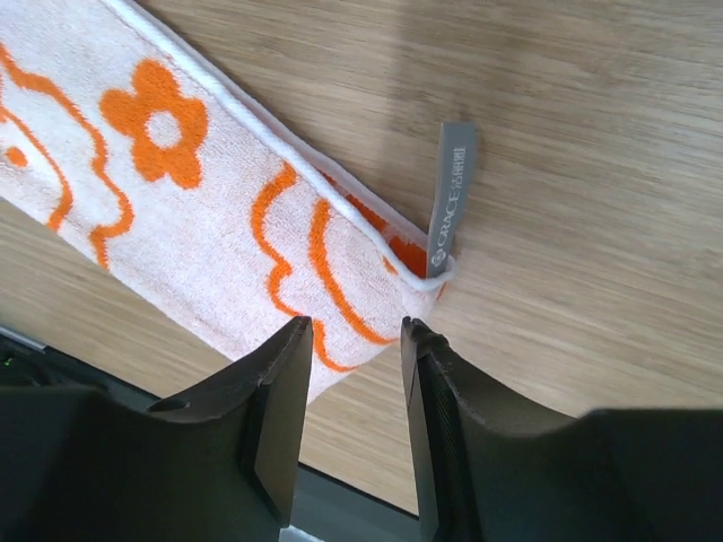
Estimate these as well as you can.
[request] how much do we shift the wrist sideways to center the fingers on the grey label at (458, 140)
[A] 3.4 cm to the left
[B] 3.4 cm to the right
[reply] B
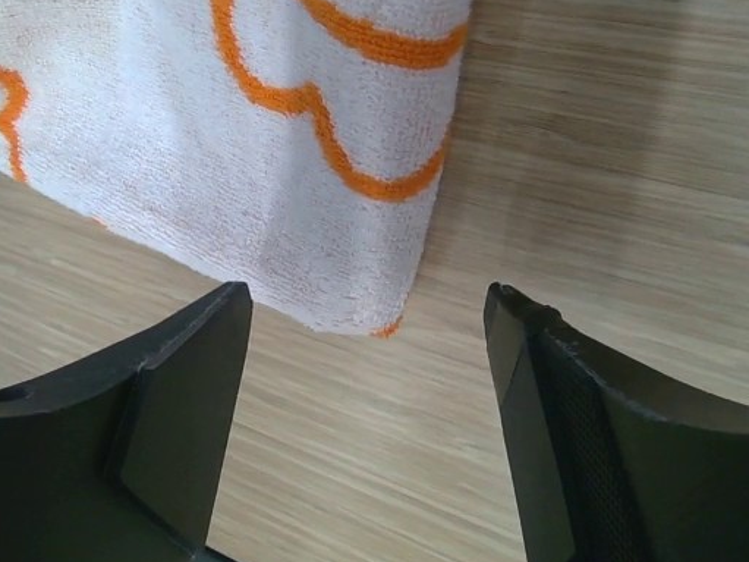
[request] how much do we shift the wrist sideways to center the fingers on the towel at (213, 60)
[A] 3.9 cm to the left
[B] 3.9 cm to the right
[reply] A
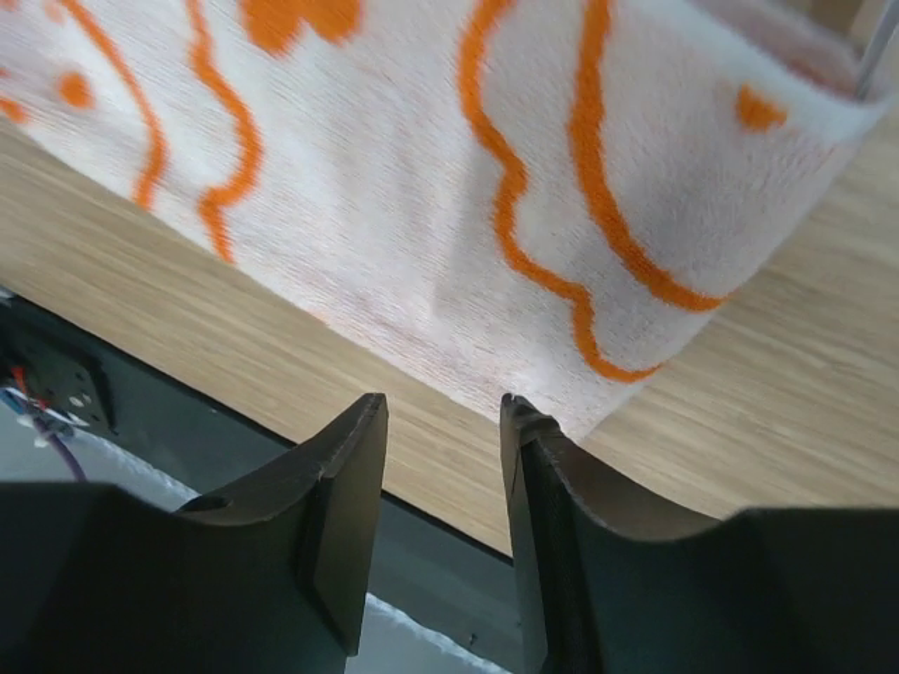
[request] how much do we shift the wrist sideways to center the fingers on the towel at (516, 195)
[centimetres]
[reply] 1.9 cm to the right
